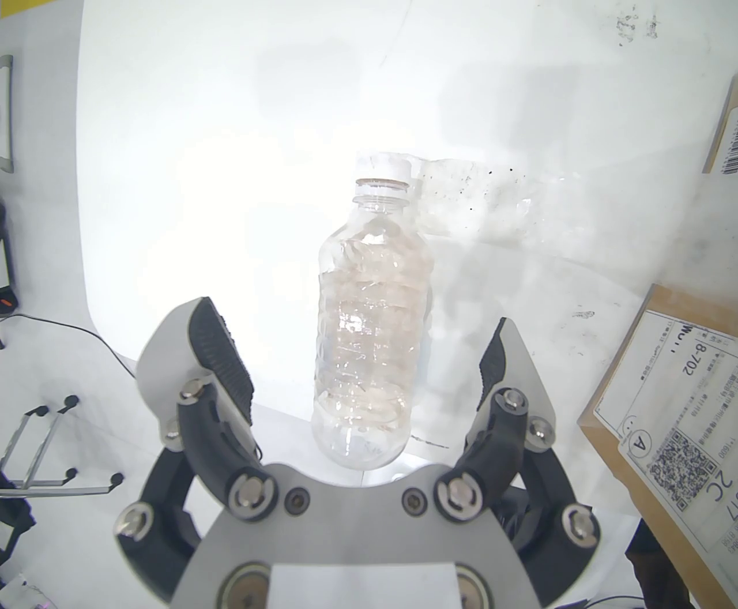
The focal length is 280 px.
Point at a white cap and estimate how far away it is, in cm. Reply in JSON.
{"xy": [380, 165], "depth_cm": 13.8}
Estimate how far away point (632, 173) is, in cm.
14.7
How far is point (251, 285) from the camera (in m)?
0.22
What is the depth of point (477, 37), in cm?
14.7
